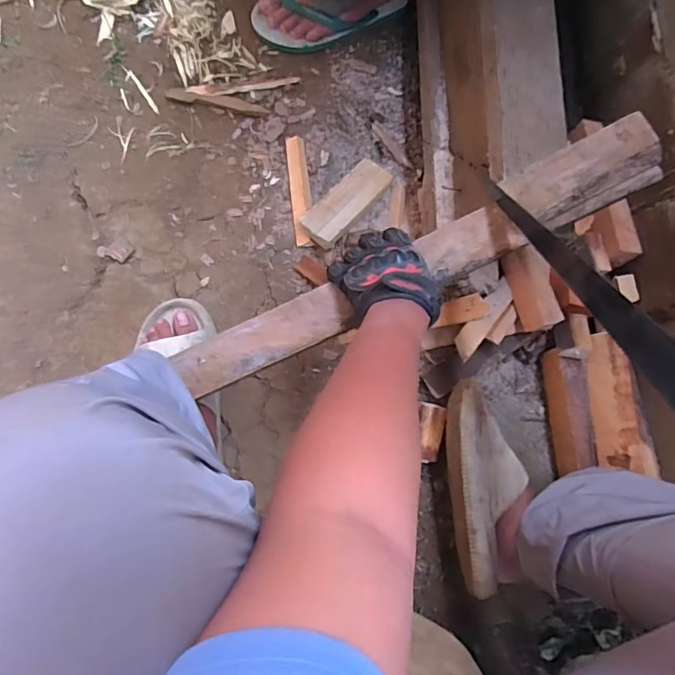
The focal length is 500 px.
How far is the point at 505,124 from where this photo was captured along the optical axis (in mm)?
602

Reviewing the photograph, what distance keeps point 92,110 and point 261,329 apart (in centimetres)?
51.4

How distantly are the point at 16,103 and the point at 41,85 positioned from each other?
0.160ft

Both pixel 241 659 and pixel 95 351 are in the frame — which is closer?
pixel 241 659

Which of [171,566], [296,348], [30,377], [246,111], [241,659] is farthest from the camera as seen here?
[246,111]

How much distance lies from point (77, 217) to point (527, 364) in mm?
735

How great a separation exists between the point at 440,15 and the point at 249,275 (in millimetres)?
499

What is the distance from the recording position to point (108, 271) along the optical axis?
2.490ft

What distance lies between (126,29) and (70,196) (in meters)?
0.287

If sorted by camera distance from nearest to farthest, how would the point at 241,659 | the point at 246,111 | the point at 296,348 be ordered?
the point at 241,659 < the point at 296,348 < the point at 246,111

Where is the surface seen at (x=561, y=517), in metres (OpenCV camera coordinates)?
(0.277, 0.223, 0.616)

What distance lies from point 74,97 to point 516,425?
0.874 meters

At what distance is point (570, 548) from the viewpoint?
0.597 meters

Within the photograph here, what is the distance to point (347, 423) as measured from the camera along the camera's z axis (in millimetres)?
321

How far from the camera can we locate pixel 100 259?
0.761 meters

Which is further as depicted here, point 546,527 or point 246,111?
point 246,111

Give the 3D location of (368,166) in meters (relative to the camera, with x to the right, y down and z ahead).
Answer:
(0.050, -0.277, 0.805)

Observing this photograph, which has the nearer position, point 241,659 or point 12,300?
point 241,659

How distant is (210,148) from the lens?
79.8cm

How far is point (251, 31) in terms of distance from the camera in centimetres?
81.8

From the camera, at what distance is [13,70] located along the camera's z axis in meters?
0.786

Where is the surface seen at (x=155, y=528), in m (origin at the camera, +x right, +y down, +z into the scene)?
(-0.080, 0.084, 0.219)

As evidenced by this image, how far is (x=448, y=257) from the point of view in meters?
0.578
